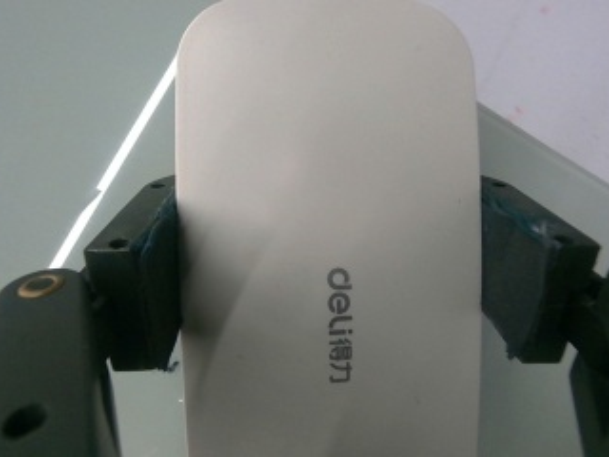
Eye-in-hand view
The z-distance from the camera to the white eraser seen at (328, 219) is 3.5 inches.
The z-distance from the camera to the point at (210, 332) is 3.5 inches.
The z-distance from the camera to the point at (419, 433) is 3.6 inches.
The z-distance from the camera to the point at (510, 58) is 10.0 inches.
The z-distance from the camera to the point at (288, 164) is 3.5 inches.
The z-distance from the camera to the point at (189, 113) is 3.5 inches.
